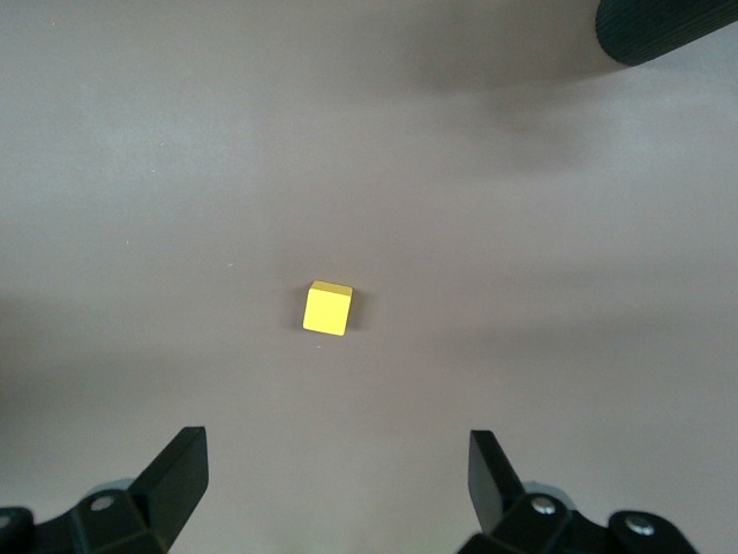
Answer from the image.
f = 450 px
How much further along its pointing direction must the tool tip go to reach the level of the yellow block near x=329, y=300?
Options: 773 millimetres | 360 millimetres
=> 360 millimetres
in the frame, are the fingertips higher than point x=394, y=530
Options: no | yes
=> yes
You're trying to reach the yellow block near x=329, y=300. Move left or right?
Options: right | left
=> left
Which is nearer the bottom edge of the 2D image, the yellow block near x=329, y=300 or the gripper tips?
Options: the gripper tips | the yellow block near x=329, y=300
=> the gripper tips
